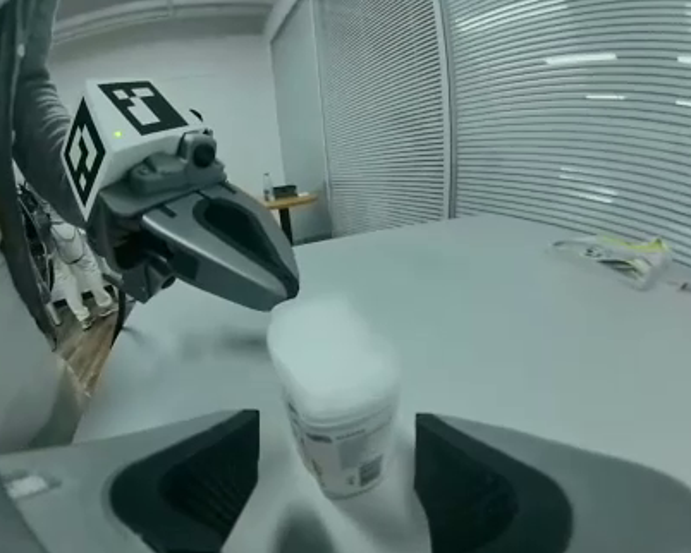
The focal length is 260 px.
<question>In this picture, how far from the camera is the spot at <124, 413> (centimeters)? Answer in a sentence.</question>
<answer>The z-distance from the camera to the spot at <124, 413> is 15.0 centimetres.</answer>
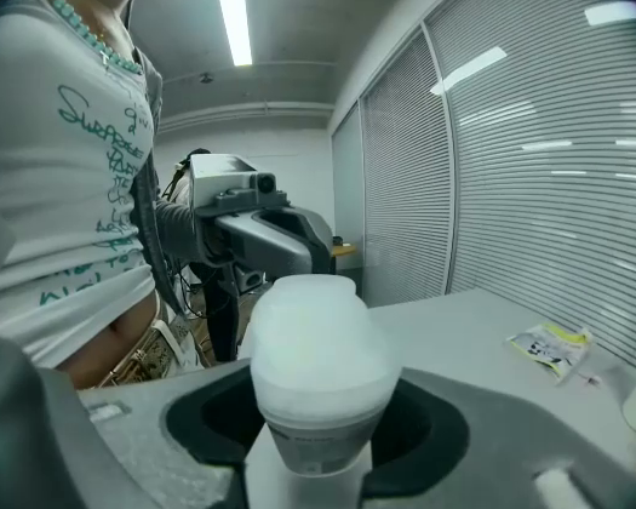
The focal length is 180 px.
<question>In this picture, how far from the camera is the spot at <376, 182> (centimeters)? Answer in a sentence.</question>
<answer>The z-distance from the camera to the spot at <376, 182> is 169.0 centimetres.</answer>
